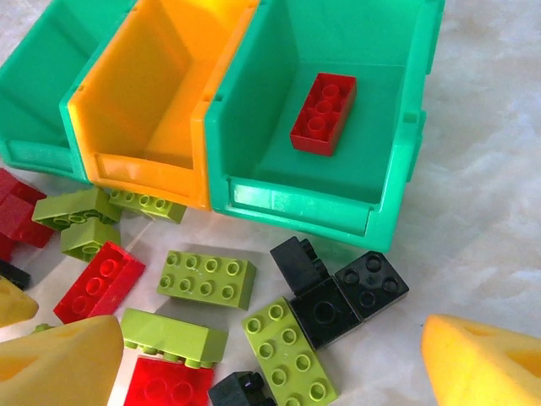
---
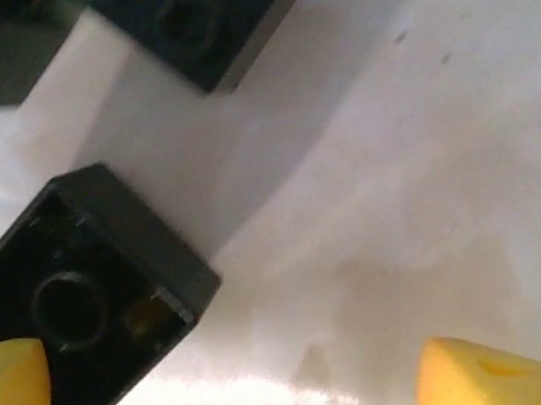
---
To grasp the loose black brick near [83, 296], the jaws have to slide left.
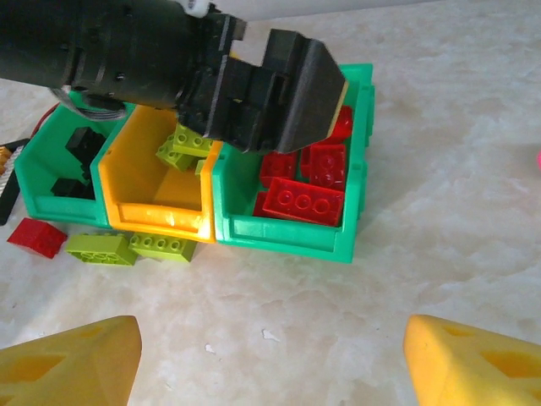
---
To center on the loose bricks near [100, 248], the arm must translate left.
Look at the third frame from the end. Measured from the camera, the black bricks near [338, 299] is 19.6 centimeters away.
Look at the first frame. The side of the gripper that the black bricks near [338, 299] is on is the right.
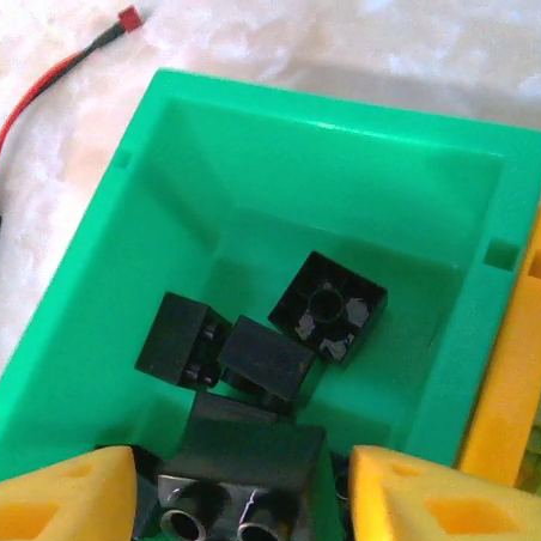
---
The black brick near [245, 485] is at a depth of 9.3 centimeters.
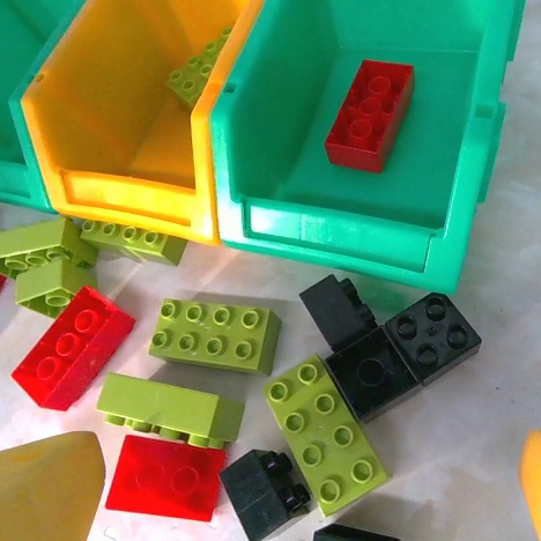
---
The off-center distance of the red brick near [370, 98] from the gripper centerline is 3.5 centimeters right.
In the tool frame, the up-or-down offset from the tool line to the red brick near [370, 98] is 5.4 centimeters up.
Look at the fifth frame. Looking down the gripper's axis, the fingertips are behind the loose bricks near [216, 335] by 12.9 centimeters.
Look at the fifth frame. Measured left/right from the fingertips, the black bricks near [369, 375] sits 2.6 centimeters right.
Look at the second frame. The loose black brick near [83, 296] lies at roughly 9.6 centimeters from the camera.
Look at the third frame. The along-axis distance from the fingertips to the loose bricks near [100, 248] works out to 20.8 centimeters.
